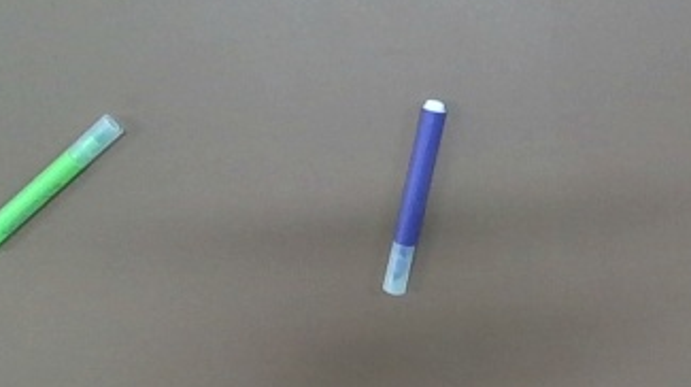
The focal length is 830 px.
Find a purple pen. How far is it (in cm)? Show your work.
Location: (434, 113)
Edges: (393, 294), (436, 101)
Size in the image = √((436 − 393)² + (294 − 101)²) = 198 px
Physical size ≈ 13.2 cm
Distance = focal length × physical size / size in the image = 830 × 13.2 / 198 = 55.3 cm
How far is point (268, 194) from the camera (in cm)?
54.6
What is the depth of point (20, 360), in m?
0.57
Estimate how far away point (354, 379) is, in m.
0.58
